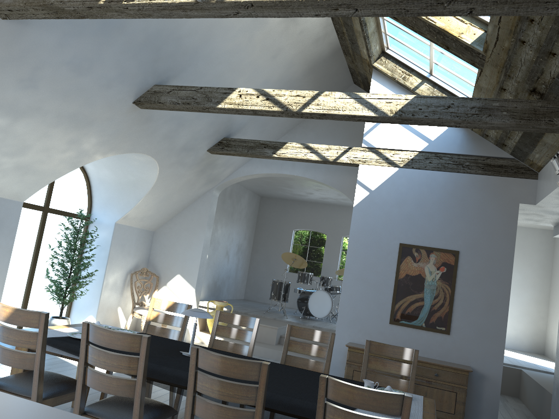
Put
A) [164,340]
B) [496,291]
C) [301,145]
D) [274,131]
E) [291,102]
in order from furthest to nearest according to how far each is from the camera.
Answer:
[274,131] → [301,145] → [496,291] → [291,102] → [164,340]

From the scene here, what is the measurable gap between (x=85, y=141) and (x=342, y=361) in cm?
419

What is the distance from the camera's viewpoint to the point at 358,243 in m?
6.49

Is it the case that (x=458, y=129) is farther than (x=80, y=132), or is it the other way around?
(x=458, y=129)

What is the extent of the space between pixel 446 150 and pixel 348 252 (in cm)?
186

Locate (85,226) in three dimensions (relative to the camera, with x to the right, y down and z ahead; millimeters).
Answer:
(-3155, 280, 7871)

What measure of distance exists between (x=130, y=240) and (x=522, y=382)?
22.9 ft

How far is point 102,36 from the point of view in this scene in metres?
4.51

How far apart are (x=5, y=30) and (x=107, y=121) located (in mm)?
1717

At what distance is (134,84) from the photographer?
530cm

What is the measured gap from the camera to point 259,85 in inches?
263

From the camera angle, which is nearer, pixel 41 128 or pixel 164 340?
pixel 164 340

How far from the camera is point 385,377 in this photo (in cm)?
425

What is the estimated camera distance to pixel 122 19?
4477 mm

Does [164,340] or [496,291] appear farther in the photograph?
[496,291]

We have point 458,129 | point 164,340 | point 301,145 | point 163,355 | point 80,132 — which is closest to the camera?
point 163,355

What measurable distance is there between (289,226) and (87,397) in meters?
9.22

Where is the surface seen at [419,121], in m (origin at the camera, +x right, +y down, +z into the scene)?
(1.34, -0.84, 4.63)

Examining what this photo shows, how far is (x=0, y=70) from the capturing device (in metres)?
4.22

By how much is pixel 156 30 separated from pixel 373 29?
2.74 metres

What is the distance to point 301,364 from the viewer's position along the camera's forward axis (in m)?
4.48

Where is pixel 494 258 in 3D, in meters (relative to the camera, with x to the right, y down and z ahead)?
(2.65, 0.61, 5.97)

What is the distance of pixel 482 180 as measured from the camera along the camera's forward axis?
20.2 ft
